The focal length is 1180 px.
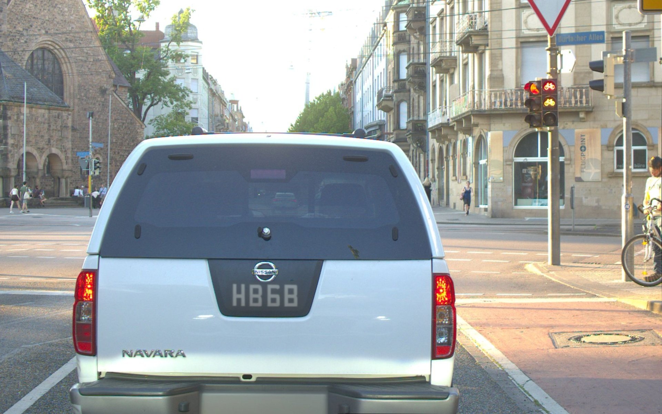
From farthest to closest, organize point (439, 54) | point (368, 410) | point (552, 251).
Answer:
1. point (439, 54)
2. point (552, 251)
3. point (368, 410)

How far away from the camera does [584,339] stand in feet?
36.5

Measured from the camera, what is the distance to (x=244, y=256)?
17.2 feet

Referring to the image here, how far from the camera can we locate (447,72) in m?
66.1

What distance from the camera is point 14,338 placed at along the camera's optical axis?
36.9 ft

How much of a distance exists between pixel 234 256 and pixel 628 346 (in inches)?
251

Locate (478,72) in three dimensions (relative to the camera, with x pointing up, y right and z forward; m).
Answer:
(6.63, 7.63, 60.38)

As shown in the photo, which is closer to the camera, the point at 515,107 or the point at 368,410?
the point at 368,410

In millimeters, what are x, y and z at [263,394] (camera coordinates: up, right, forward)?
(-850, -289, 5264)

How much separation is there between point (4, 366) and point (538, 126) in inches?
1707

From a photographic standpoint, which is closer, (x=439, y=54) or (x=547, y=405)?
(x=547, y=405)

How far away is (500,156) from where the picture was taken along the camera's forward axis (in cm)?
5190

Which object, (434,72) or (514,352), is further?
(434,72)

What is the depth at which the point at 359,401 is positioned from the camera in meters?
5.23

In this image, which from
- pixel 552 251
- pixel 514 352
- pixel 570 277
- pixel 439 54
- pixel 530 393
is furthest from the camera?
pixel 439 54

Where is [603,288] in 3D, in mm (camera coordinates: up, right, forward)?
(-1152, 3694, 15906)

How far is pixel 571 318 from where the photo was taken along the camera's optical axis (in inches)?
501

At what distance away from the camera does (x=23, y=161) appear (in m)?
75.5

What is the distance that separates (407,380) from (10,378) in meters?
4.58

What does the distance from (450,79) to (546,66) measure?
19286 mm

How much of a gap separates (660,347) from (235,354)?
6326mm

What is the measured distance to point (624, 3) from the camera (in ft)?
163

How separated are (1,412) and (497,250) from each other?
686 inches
